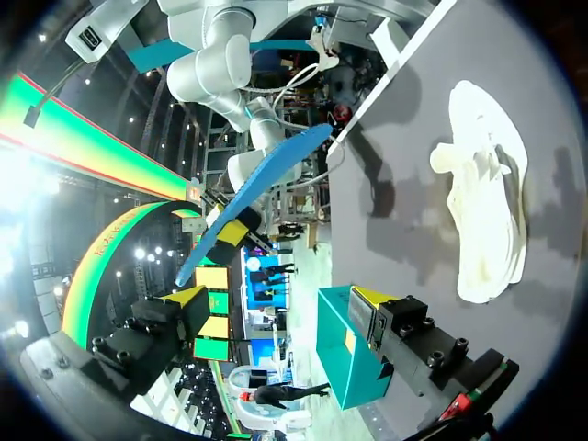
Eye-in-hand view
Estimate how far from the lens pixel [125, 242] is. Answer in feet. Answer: approx. 12.1 feet
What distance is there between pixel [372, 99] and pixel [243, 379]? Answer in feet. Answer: approx. 22.6 feet
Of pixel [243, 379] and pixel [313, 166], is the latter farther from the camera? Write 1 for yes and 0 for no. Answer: 0
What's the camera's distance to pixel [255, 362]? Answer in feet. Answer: approx. 17.9 feet
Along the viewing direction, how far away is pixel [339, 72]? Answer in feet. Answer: approx. 6.9 feet
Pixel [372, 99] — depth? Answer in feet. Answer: approx. 1.6 feet
